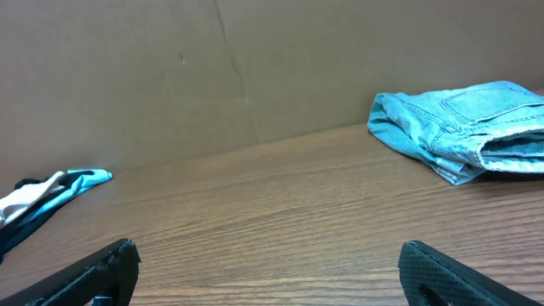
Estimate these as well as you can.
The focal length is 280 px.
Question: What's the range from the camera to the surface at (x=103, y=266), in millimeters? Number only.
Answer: 75

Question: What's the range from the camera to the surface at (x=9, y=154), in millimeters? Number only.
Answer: 724

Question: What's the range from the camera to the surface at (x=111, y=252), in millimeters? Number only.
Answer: 80

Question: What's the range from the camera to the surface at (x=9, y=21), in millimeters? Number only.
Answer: 546

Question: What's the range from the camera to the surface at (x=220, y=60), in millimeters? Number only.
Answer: 567

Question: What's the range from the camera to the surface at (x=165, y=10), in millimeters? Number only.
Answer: 523

